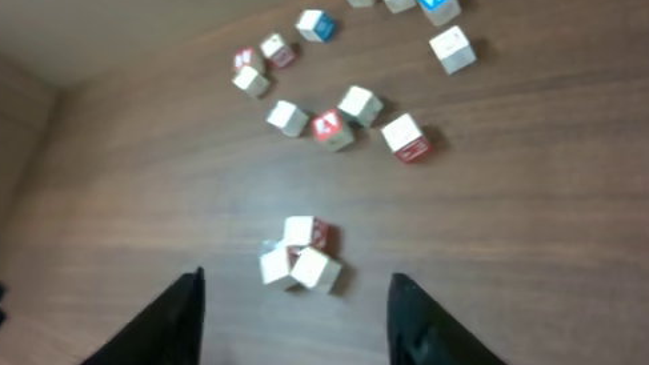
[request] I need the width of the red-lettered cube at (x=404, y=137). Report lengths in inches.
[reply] 1.2 inches.
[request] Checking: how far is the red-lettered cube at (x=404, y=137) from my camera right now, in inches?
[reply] 15.8 inches.
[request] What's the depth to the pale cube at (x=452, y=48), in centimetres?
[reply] 41.7 centimetres.
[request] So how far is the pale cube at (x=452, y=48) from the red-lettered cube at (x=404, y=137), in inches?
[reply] 4.0 inches.
